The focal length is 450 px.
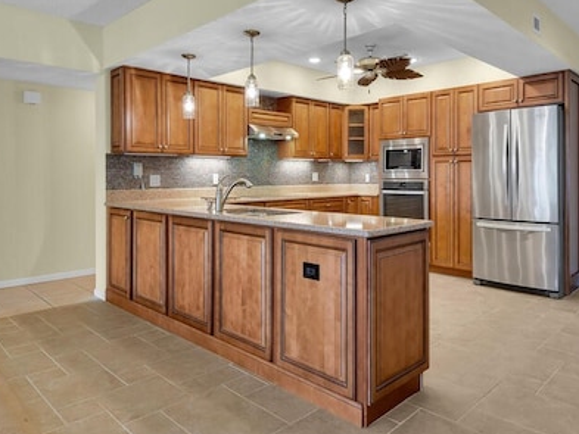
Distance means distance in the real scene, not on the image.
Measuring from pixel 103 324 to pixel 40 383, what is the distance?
1.10m

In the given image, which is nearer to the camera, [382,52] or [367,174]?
[382,52]

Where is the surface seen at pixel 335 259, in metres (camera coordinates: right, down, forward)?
(0.24, 0.21, 2.37)

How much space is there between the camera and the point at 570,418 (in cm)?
234

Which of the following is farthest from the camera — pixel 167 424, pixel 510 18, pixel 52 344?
pixel 52 344

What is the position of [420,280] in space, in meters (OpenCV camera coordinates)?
(0.75, 0.35, 2.60)

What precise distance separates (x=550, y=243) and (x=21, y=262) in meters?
5.69

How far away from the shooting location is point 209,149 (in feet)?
16.5

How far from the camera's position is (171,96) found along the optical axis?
4651 millimetres

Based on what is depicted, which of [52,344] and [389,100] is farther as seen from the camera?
[389,100]

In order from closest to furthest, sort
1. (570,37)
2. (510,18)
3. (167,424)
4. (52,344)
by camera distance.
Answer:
(167,424) → (510,18) → (52,344) → (570,37)

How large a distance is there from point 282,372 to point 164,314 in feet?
4.76

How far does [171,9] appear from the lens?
11.4ft

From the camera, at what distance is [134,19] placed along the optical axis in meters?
3.95

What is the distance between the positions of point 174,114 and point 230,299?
2.42 m

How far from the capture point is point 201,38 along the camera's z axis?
346 centimetres

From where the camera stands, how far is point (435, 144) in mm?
5471

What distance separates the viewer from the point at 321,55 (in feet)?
16.8

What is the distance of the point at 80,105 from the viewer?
5.60 meters

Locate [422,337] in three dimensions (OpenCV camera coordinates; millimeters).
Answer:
(766, 680, 2635)

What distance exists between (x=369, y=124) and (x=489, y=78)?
1857 millimetres

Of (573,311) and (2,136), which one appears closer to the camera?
(573,311)

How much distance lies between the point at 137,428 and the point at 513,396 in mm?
1999
